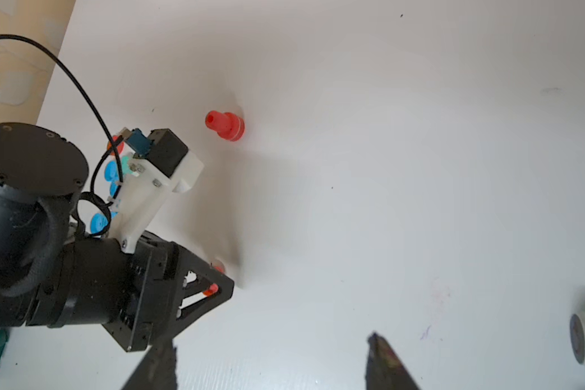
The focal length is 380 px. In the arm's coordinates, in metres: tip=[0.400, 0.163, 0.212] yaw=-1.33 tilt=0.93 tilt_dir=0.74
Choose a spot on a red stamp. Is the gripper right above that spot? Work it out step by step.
Red stamp: at (226, 125)
Spot straight below the gripper: (433, 313)
Offset right in the image ≈ -0.168 m
Offset up in the image ≈ 0.155 m
Image right, in the arm's axes = (cos(yaw), sin(yaw)) = (cos(-1.33), sin(-1.33)) = (0.238, -0.971)
Image up, in the arm's axes = (-sin(yaw), cos(yaw)) = (0.971, 0.238)
Move = offset right × image right + offset up × image up = -0.168 × (0.238, -0.971) + 0.155 × (0.971, 0.238) = (0.111, 0.200) m
Target = tip + move = (0.400, 0.163) + (0.111, 0.200) = (0.511, 0.363) m
Length of the move = √(0.111² + 0.200²) = 0.229 m
Lined up (within 0.02 m)? 0.229 ≥ 0.02, so no
